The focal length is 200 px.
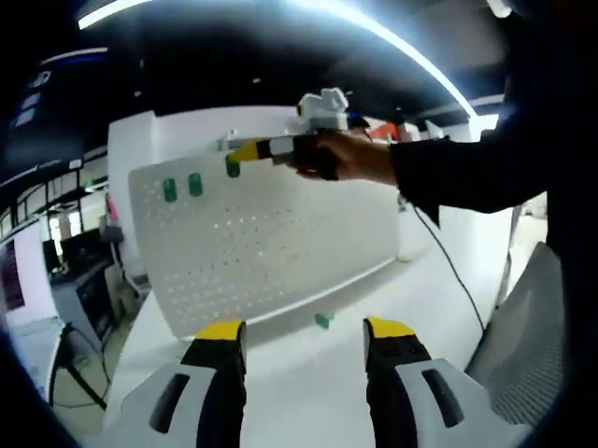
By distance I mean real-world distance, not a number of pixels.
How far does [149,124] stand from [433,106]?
5400mm

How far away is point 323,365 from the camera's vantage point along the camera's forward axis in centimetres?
26.1

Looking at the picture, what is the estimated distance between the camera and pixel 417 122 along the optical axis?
3.893 metres

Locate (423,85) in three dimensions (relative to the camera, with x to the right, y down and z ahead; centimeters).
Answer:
(228.0, -266.6, 246.0)

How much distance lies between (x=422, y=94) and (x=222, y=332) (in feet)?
14.922

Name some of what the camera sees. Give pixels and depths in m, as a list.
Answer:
- pegboard [280,252]: 0.425 m

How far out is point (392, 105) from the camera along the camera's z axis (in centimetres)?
320.3

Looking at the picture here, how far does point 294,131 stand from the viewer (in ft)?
9.600

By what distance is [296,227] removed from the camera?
0.436 m

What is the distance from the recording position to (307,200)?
0.444 meters

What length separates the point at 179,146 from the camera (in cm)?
218.7

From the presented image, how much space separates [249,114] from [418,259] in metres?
2.940

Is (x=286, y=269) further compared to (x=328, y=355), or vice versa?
(x=286, y=269)

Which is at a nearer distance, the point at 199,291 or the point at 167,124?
the point at 199,291

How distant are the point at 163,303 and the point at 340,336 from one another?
35.4 cm

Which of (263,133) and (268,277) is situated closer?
(268,277)

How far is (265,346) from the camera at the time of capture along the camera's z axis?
322 mm

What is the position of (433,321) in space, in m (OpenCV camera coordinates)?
(0.252, 0.180, 0.289)
